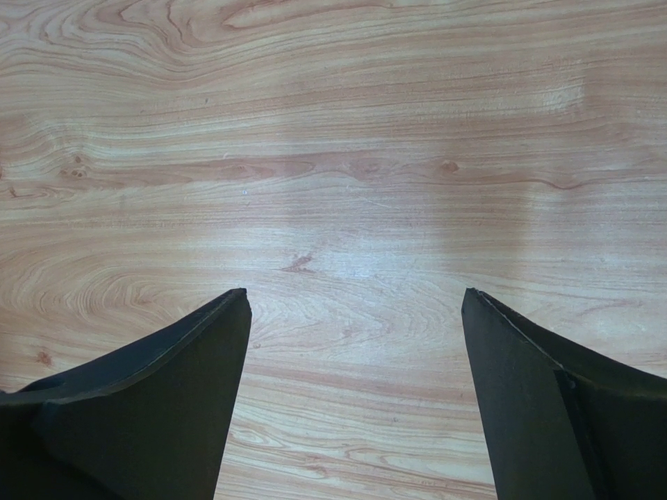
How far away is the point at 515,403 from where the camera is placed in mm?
97

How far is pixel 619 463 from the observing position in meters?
0.059

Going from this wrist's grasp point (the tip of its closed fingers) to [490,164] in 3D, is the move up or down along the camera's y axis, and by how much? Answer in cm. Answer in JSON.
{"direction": "up", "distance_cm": 6.3}

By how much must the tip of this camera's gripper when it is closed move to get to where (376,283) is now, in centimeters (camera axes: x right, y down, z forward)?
(2.0, 0.4, 12.5)

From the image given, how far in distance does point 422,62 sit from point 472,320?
16.7 centimetres

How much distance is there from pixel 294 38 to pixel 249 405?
0.247m

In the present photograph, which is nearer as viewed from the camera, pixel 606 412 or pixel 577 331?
pixel 606 412

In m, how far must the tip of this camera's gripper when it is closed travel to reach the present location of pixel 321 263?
0.137

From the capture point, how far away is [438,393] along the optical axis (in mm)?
271

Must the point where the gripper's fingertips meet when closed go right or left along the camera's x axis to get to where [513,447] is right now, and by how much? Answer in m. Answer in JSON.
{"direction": "right", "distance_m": 0.034}

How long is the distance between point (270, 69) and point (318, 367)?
193 millimetres

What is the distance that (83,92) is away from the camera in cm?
33.3

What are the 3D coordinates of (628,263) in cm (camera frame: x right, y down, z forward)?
(15.2, 0.7, 22.2)

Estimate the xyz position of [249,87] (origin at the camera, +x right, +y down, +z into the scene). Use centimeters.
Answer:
(-5.2, -10.2, 28.4)

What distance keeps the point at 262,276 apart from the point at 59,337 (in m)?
0.207

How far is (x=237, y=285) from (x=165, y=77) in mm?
148

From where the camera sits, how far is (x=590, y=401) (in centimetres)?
6.5

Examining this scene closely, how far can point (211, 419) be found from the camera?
114 millimetres

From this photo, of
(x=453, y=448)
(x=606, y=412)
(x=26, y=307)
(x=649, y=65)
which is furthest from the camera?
(x=26, y=307)

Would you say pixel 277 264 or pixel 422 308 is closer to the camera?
pixel 422 308

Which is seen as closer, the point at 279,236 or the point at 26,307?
the point at 279,236

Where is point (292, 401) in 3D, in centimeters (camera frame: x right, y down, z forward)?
(-2.8, 10.4, 31.0)

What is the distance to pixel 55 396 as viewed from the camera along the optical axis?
6.6 centimetres

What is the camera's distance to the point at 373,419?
0.290 meters

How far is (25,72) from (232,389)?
13.70 inches

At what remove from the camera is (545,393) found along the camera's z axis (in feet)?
0.265

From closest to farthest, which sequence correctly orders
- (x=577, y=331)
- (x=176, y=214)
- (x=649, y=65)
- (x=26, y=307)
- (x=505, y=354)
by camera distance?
(x=505, y=354) → (x=649, y=65) → (x=577, y=331) → (x=176, y=214) → (x=26, y=307)
